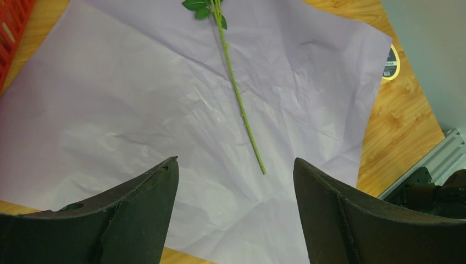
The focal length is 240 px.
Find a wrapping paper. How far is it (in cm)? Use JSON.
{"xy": [118, 101], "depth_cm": 33.3}
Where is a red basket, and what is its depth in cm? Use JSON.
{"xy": [12, 28], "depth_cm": 27.6}
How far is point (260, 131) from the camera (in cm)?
41.4
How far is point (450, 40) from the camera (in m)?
0.588
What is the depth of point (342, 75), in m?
0.493
